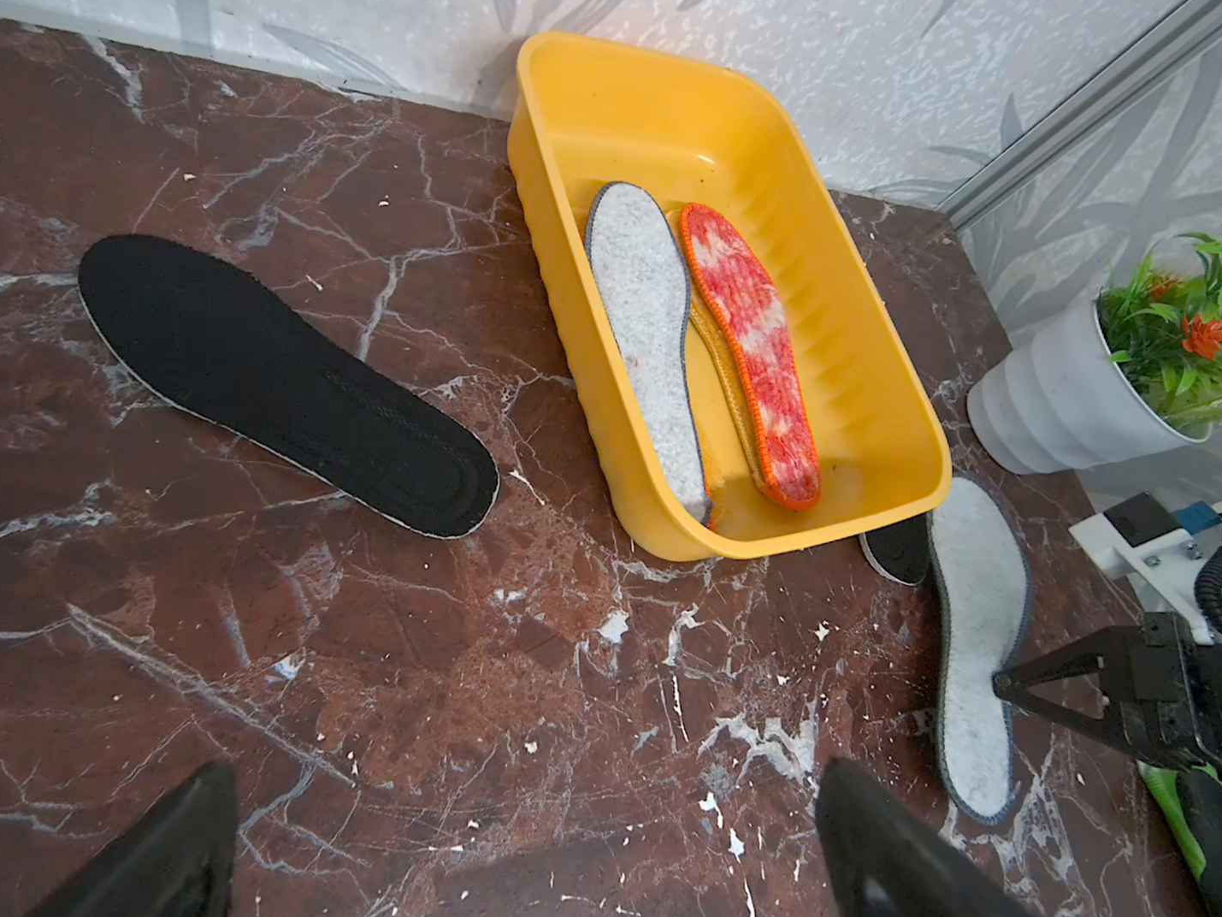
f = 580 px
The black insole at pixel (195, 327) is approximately 6.7 cm in width.
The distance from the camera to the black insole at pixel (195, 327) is 29.6 cm.
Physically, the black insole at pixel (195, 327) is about 23.6 cm in length.
